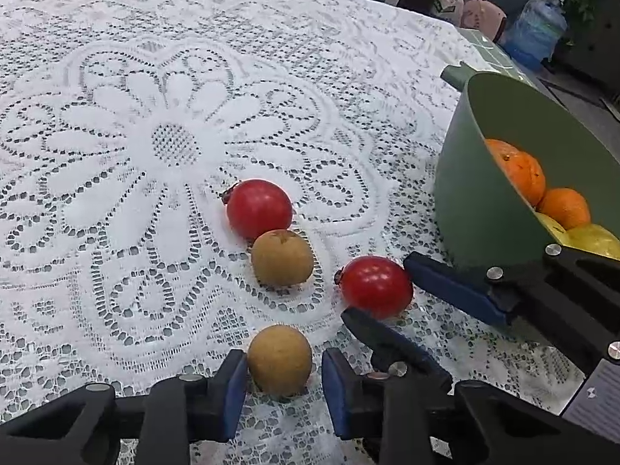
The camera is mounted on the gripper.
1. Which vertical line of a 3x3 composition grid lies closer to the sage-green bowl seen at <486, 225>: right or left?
right
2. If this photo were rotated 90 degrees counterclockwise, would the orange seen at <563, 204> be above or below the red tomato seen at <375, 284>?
above
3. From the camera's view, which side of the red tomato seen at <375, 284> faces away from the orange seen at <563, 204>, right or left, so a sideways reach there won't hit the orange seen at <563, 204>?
left
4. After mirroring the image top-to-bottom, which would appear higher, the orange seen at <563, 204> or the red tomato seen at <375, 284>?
the red tomato
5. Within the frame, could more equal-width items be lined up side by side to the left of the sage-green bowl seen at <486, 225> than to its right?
yes
